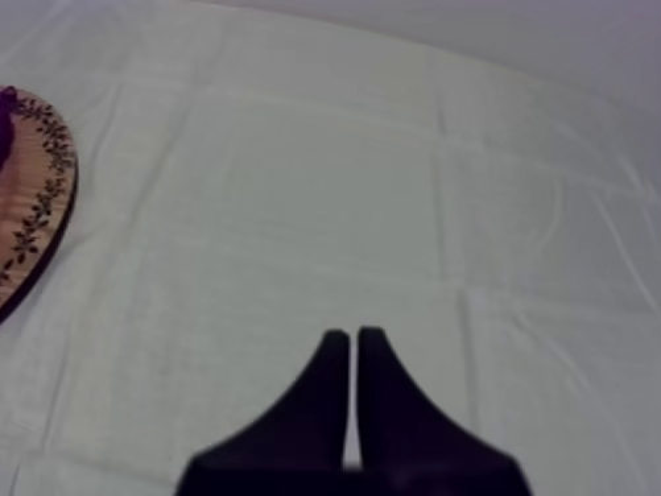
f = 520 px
Between the spot at (533, 346) and the spot at (611, 81), the one closer to the camera is the spot at (533, 346).
The spot at (633, 131) lies at roughly 0.57 metres from the camera.
The direct distance between the spot at (139, 174) and the spot at (240, 32) works out to 0.26 metres.
The spot at (139, 174) is at a depth of 0.38 metres.
